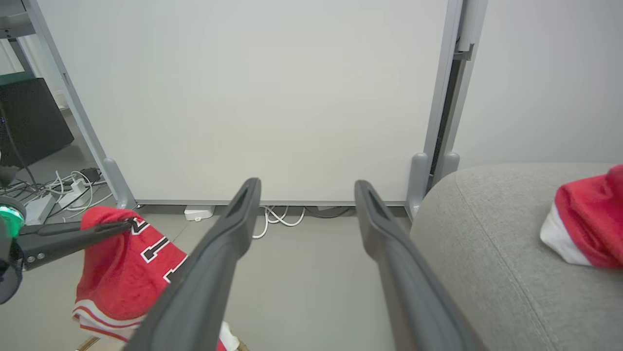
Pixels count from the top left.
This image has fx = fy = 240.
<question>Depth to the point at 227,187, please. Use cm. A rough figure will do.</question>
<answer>77 cm.</answer>
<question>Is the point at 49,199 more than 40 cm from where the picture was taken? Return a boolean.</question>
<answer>True</answer>
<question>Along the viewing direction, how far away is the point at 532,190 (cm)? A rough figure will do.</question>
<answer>28 cm.</answer>
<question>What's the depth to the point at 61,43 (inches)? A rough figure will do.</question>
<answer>23 in.</answer>
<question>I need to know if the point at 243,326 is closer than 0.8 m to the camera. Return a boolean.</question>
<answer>True</answer>
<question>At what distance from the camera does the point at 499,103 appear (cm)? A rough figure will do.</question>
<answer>55 cm.</answer>
